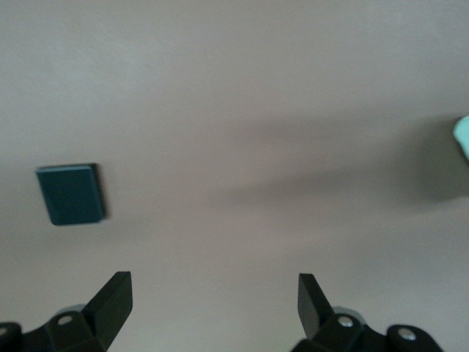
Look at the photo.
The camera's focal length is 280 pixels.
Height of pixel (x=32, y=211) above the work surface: 0.0 inches
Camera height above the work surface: 14.9 inches
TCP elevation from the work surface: 9.5 inches
